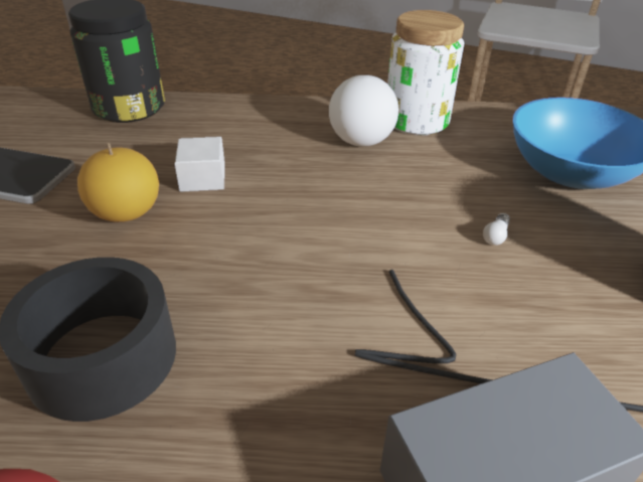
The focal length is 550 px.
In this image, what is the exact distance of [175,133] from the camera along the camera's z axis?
0.608m

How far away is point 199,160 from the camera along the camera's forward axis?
19.88 inches

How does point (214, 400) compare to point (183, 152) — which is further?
point (183, 152)

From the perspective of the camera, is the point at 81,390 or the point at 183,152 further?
the point at 183,152

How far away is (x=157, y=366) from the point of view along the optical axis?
1.142ft

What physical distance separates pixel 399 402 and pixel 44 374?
20.9cm

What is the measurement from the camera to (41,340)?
0.367 m

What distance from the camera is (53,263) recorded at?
445 mm

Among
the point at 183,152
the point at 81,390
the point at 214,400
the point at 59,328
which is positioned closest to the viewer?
the point at 81,390

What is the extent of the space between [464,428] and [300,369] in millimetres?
128

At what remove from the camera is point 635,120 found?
21.79 inches

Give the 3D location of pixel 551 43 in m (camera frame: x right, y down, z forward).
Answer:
(0.845, -0.723, 2.025)

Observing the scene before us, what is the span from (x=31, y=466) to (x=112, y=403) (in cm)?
5.2

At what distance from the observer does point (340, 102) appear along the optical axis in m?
0.551

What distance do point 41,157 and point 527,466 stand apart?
509mm

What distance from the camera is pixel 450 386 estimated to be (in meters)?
0.360

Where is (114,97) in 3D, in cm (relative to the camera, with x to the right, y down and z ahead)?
(-22.2, -15.4, 59.8)
